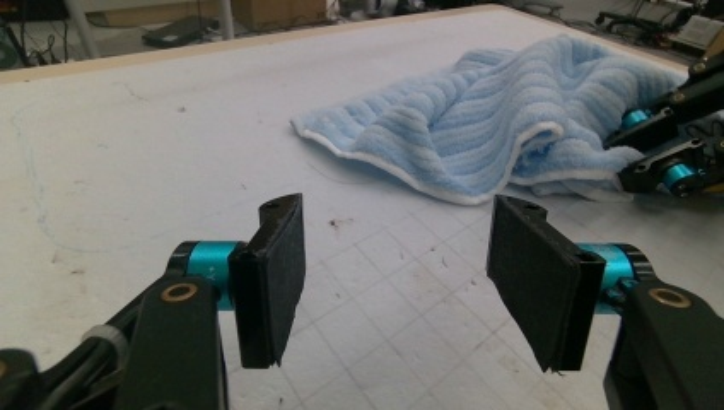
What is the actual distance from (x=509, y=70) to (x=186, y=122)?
0.23 meters

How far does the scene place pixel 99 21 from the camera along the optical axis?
2004mm

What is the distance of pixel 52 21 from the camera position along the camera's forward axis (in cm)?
183.7

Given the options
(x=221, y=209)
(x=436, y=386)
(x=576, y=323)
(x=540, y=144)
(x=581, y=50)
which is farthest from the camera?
(x=581, y=50)

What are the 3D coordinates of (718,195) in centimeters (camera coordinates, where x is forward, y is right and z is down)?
(24.7, 23.9, -0.6)

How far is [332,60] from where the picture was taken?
1.172 feet

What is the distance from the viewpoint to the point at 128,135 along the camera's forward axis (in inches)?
9.30

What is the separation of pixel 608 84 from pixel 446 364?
20.7cm

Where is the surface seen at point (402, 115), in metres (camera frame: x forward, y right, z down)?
(0.226, 0.024, -0.055)

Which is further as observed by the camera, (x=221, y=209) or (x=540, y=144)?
(x=540, y=144)

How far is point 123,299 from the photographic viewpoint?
0.15 metres

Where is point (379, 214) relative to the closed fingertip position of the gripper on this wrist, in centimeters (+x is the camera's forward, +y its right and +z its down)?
(9.0, 0.0, -0.2)

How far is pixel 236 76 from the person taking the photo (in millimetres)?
314

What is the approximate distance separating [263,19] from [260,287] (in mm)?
2474

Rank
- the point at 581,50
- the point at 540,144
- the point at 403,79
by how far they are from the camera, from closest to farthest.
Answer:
the point at 540,144, the point at 581,50, the point at 403,79

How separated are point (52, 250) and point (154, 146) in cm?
8.7

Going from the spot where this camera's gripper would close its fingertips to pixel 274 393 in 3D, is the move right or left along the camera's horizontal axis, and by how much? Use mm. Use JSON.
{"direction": "left", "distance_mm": 41}

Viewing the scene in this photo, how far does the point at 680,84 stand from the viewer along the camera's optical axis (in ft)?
0.78

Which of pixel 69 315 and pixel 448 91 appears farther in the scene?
pixel 448 91

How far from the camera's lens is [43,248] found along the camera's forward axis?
16.6 cm

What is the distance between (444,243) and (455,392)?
7.5 cm

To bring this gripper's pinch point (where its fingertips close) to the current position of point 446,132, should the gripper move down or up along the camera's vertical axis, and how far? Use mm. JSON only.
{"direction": "up", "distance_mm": 58}

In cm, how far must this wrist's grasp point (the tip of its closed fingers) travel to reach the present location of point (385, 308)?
5.9

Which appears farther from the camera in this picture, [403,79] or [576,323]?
[403,79]

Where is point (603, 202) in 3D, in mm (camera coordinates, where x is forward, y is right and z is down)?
(230, 151, -2)

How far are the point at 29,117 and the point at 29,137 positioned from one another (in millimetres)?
27

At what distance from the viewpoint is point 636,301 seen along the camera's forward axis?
6.4 cm
